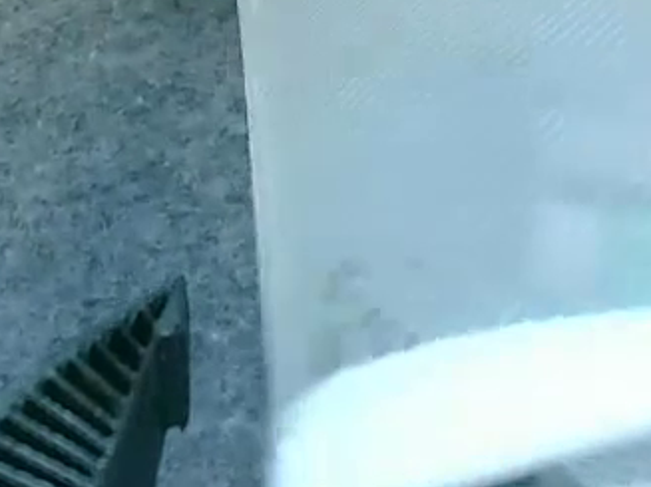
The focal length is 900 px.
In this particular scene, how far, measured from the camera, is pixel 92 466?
9.5 cm

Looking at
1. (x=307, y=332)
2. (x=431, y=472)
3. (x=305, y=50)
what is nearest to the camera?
(x=431, y=472)

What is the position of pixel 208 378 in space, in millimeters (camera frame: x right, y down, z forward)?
(-27, 31, 203)

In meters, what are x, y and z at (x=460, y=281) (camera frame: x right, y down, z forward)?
(0.030, 0.008, 0.210)

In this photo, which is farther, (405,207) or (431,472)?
(405,207)

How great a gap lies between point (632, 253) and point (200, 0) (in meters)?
0.139

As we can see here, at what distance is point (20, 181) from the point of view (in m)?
0.230

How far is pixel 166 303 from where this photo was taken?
127 millimetres

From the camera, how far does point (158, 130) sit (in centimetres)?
23.9

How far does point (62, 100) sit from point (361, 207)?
0.303ft

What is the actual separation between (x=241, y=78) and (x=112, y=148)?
41 mm

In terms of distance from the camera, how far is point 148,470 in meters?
0.111

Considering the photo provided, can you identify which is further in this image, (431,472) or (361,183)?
(361,183)

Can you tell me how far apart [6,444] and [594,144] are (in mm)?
174

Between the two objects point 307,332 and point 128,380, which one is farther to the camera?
point 307,332

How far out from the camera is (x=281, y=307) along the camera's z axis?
0.680ft

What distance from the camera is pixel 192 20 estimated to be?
0.260 meters

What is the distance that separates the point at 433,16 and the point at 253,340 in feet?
0.345

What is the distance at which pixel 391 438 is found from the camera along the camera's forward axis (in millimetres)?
98

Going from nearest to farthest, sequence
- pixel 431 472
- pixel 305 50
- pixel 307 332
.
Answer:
pixel 431 472, pixel 307 332, pixel 305 50

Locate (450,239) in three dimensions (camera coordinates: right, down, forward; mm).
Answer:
(29, -1, 216)

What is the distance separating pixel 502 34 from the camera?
24.5 cm

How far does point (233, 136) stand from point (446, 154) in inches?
2.19
